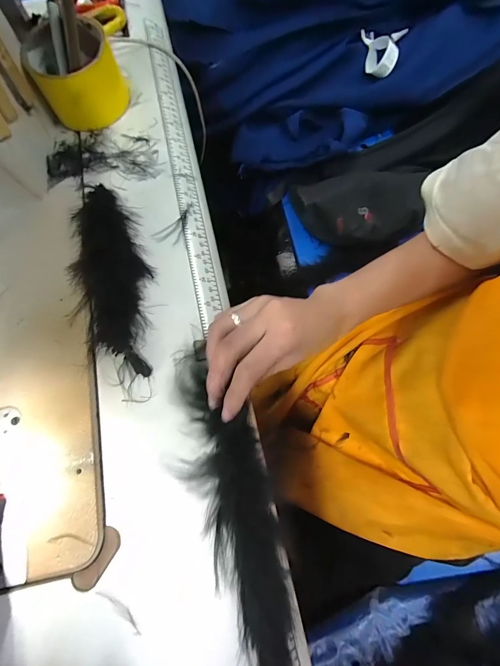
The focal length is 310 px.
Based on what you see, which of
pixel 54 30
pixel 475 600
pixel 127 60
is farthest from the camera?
pixel 475 600

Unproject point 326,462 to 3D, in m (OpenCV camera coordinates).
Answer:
(0.094, 0.162, 0.379)

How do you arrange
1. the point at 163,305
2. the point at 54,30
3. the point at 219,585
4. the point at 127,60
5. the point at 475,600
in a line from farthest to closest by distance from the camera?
the point at 475,600 → the point at 127,60 → the point at 54,30 → the point at 163,305 → the point at 219,585

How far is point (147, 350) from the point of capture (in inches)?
9.92

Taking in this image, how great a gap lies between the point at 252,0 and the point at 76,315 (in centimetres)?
72.7

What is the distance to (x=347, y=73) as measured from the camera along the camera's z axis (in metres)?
0.642

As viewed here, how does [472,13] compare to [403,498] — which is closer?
[403,498]

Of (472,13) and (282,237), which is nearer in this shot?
(472,13)

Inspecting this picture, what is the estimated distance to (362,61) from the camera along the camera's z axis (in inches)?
24.96

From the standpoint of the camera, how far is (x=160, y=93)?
0.358 metres

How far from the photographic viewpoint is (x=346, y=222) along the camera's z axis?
55.4 cm

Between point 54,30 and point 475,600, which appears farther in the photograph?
point 475,600

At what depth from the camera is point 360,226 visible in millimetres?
548

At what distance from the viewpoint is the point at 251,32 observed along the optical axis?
0.624 m

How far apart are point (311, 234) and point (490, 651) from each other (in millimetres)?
700

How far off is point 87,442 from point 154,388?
6.4 cm

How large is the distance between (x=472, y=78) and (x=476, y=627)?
0.966 metres

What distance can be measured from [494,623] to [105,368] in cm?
63.9

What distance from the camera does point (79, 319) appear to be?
265mm

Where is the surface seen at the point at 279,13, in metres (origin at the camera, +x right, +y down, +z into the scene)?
(0.057, -0.629, 0.615)

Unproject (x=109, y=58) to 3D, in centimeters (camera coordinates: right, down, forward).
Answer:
(-14.2, -27.6, 30.7)

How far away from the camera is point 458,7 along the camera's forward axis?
629mm

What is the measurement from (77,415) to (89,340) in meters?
0.063
